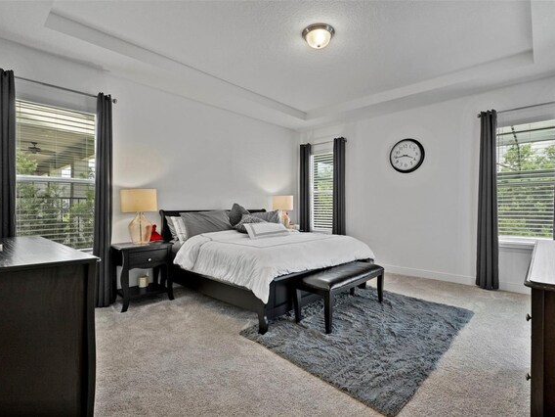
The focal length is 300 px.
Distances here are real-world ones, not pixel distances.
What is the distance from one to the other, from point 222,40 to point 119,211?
7.54 ft

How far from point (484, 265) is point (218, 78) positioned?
13.8 ft

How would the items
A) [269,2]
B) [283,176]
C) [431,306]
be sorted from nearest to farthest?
[269,2] → [431,306] → [283,176]

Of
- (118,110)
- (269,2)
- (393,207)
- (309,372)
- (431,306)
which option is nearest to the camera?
(309,372)

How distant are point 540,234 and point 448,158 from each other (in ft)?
4.77

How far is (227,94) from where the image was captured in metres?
4.16

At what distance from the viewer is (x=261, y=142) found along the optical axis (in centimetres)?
549

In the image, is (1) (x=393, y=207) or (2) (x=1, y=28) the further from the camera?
(1) (x=393, y=207)

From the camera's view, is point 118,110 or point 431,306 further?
point 118,110

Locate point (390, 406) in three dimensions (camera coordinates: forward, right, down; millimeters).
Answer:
(1634, 620, 1083)

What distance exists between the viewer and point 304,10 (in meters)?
2.50

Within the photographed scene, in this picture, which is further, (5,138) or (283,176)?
(283,176)

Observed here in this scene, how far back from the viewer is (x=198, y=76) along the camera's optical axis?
3.76 metres

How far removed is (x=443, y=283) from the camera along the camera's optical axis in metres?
4.11

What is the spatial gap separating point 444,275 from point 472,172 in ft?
4.89

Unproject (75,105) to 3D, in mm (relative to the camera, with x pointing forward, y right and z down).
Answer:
(3402, -2184, -1120)

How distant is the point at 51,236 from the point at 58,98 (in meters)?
1.44

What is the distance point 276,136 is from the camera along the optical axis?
575 centimetres

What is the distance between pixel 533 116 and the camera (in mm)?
3542

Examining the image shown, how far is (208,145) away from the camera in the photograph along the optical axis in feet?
15.5

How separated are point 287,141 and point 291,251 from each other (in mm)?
3510

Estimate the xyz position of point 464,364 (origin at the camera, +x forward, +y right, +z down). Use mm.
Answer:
(2053, 1303, 1084)

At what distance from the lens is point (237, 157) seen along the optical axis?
16.8ft
